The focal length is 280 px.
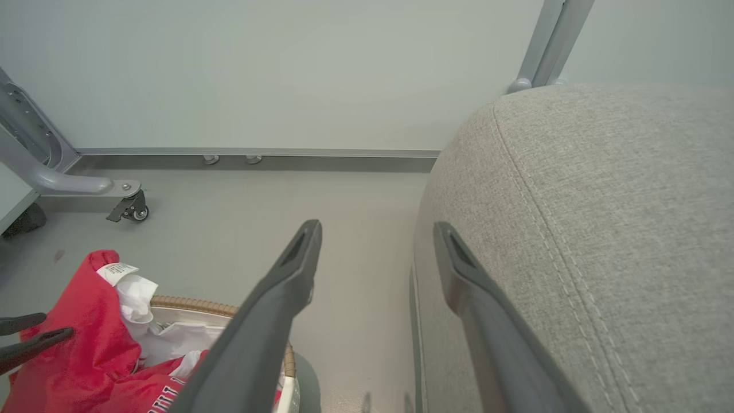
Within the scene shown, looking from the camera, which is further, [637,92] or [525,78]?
[525,78]

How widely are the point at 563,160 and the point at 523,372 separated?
0.548 ft

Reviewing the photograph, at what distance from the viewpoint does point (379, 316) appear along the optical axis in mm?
447

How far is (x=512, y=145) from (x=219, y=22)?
0.483m

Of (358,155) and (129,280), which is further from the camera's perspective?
(358,155)

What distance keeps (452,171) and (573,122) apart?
96mm

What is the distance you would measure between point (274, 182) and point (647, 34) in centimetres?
74.9

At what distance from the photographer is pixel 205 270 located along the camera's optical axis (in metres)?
0.504

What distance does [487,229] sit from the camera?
18.7cm

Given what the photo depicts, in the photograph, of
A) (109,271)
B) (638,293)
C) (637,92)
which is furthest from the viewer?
(109,271)

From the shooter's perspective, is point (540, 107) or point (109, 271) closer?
point (540, 107)

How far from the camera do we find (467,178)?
229mm

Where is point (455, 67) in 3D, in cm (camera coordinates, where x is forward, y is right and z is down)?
(48.7, 15.6, -24.2)

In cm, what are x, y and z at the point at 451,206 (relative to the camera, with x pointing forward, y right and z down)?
(23.8, 7.2, 0.1)

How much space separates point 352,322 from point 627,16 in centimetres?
65.2

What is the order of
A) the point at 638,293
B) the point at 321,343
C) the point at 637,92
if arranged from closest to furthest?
the point at 638,293 < the point at 637,92 < the point at 321,343

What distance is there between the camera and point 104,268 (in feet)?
0.963

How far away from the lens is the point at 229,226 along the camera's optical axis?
1.872ft

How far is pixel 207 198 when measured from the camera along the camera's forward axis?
2.050ft

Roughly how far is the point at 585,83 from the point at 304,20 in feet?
1.298

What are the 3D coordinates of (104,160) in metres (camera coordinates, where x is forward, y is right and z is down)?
(0.715, -0.691, -0.120)

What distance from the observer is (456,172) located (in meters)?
0.247

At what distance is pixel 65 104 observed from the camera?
53.7cm
